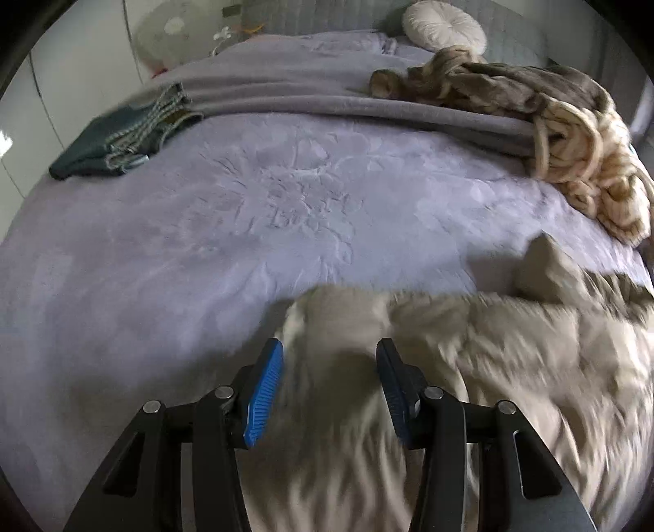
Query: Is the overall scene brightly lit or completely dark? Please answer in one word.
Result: Bright
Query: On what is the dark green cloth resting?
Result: The dark green cloth is resting on the lavender-covered bed.
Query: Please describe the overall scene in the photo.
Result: The photo shows a bed with a lavender cover, on which several fabric items have been placed. A shiny beige quilted item lies in the foreground, a brown and tan bundle rests towards the upper right, and a dark green cloth lies towards the upper left. Two dark gripper fingers with blue pads are visible at the bottom of the view.
Query: closest to cam between the lavender bed cover near x=245, y=228 and the point near x=327, y=102?
Result: The lavender bed cover.
Query: Taking 8 cm as the threshold, is the beige puffer jacket near x=490, y=368 beyond it from the camera? Write 1 for yes and 0 for no.
Result: 1
